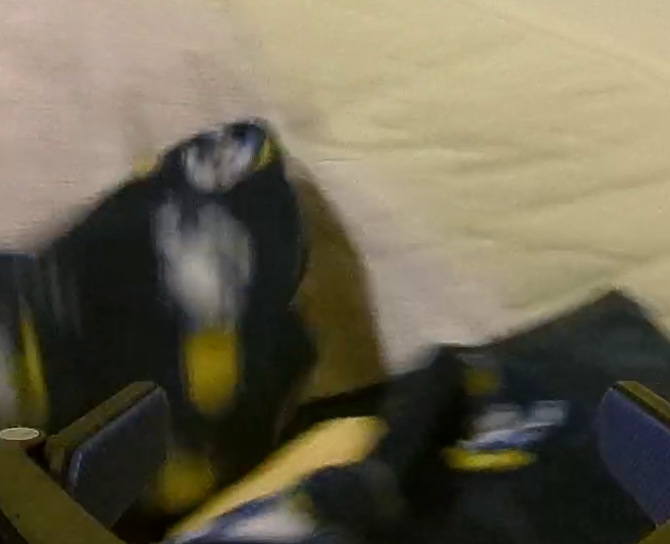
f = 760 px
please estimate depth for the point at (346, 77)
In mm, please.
480 mm.

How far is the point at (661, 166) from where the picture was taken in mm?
378 mm.

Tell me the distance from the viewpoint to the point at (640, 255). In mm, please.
384 mm.

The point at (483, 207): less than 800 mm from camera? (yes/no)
Yes.

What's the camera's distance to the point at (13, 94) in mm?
484 mm.

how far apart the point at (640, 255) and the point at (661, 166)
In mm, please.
49 mm.

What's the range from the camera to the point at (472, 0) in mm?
439 mm.

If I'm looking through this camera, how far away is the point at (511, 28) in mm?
424 mm.

